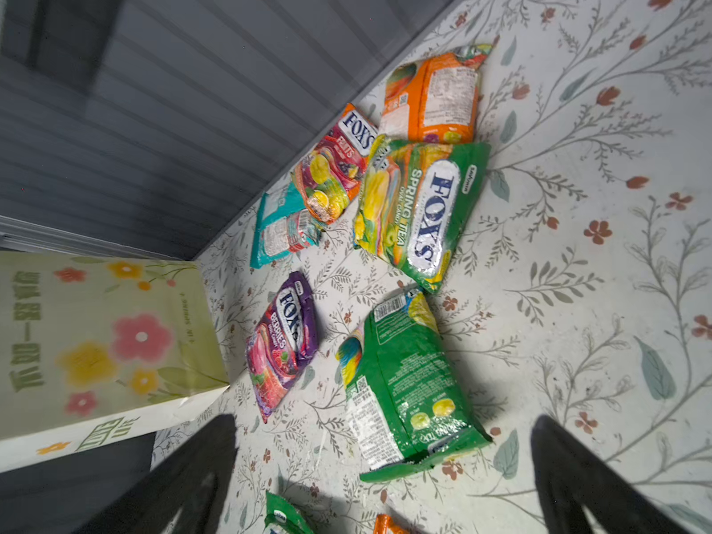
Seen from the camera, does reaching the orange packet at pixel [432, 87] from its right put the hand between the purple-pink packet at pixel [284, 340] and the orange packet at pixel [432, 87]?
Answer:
No.
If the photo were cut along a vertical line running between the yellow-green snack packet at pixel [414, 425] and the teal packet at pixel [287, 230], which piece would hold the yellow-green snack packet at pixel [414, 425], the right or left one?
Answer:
Right.
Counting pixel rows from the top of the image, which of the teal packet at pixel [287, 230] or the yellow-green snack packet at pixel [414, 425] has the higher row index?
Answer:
The yellow-green snack packet.
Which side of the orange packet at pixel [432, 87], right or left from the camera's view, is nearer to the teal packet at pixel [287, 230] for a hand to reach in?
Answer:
Left.
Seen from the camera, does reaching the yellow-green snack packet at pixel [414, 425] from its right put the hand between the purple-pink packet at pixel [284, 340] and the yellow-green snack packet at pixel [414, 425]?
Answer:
No.
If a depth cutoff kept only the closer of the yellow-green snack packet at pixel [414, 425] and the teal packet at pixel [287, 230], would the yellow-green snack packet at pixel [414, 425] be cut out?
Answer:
No.
